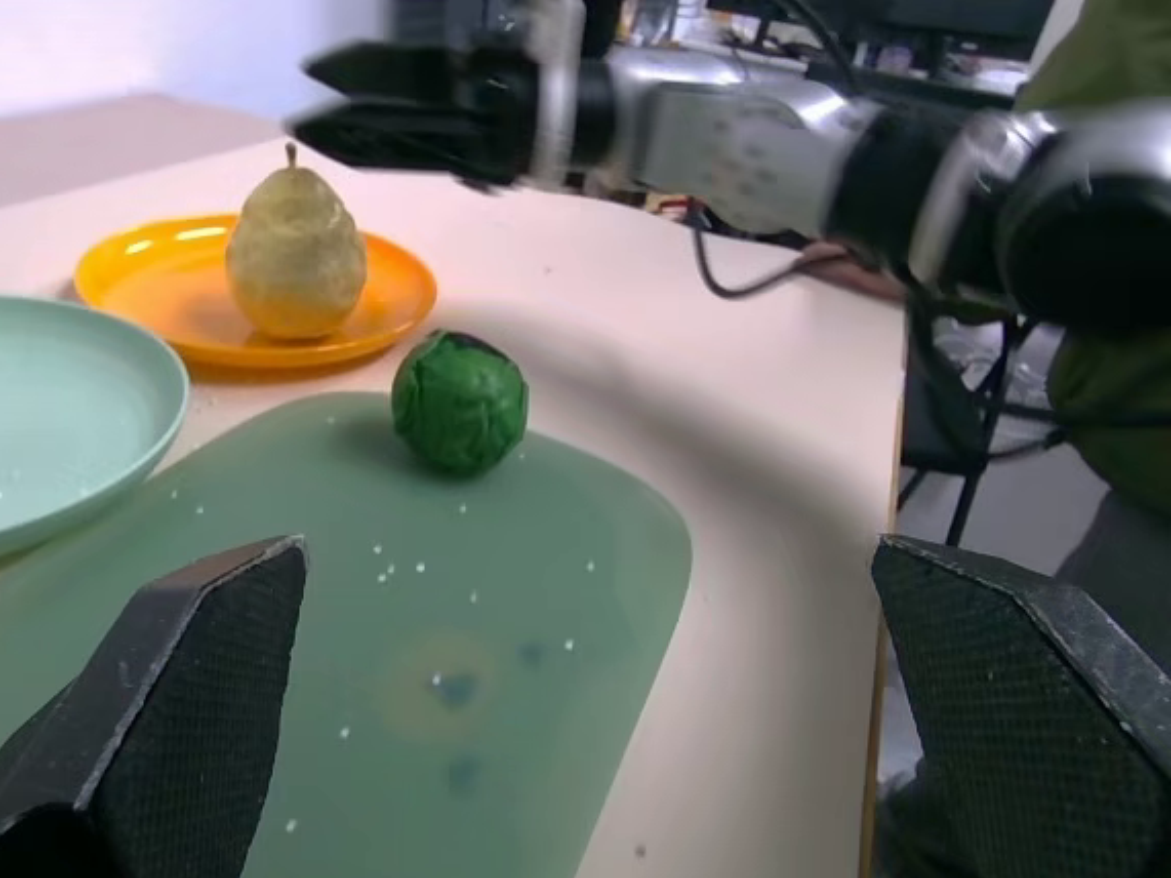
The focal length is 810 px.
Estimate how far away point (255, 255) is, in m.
0.391
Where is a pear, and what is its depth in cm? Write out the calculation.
Position in the image: (298, 263)
Opposite edges: (250, 318), (339, 201)
Size in pixels = sqrt((339 - 250)**2 + (318 - 201)**2) = 147 px
Real size ~ 7.4 cm
Depth = focal length * real size / size in pixels = 810 * 7.4 / 147 = 40.8 cm
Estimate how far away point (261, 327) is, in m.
0.413
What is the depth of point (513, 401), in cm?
33.3
